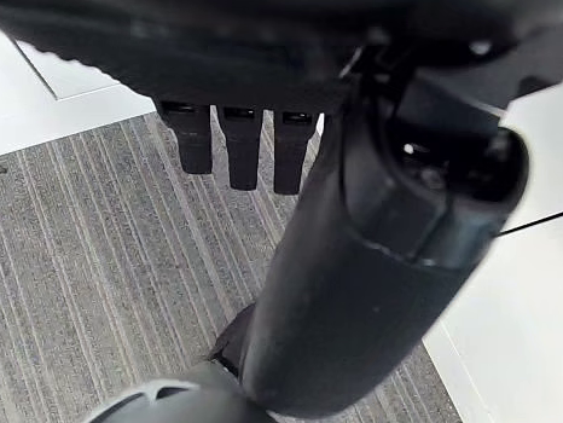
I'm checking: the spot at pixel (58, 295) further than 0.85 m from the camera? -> No
